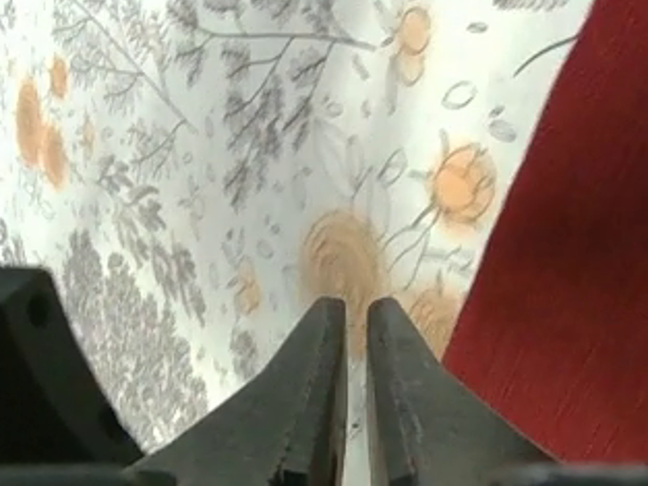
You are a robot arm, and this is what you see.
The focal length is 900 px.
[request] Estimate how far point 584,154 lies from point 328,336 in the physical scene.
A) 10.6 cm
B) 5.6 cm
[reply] B
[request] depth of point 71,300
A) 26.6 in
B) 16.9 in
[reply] B
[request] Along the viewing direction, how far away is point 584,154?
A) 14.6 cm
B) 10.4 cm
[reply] A
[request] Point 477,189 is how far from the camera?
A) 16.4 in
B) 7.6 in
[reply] B
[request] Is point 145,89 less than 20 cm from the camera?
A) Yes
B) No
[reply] B
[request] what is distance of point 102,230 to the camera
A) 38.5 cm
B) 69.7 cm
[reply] A
